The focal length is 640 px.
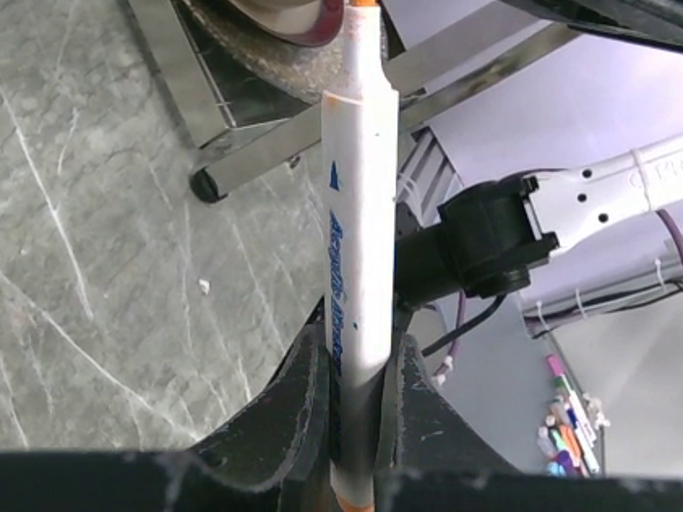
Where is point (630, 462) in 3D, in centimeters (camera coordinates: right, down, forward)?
(51.2, 36.7, 107.6)

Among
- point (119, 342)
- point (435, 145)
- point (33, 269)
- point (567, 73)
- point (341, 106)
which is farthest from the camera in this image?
point (435, 145)

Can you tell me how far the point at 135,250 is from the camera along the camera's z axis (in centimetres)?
35.8

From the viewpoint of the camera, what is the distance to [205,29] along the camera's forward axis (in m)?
0.411

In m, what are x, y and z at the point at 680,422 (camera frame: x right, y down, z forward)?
(0.570, 0.280, 1.014)

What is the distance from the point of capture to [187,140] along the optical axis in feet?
1.394

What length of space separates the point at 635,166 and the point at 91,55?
1.216ft

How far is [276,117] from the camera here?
1.558 feet

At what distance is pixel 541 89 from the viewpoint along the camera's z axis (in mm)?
737

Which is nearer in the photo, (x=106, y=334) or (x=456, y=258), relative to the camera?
(x=106, y=334)

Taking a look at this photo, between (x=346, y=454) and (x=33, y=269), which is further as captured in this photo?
(x=33, y=269)

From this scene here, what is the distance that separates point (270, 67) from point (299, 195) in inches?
4.01

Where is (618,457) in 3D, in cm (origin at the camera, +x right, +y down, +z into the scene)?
(49.1, 35.8, 107.6)

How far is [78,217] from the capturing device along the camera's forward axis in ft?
1.100

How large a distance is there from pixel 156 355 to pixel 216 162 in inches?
5.84

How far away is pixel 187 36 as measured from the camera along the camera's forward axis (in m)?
0.391

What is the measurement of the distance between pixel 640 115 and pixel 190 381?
1.981ft

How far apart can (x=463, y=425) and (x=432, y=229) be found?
0.454 meters

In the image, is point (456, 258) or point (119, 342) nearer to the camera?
point (119, 342)

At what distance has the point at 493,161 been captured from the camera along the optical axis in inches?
31.50

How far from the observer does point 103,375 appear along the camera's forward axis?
314 millimetres

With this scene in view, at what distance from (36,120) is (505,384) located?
0.554 metres

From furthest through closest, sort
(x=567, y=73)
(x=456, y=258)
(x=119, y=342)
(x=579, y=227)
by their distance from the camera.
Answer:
(x=567, y=73), (x=456, y=258), (x=579, y=227), (x=119, y=342)
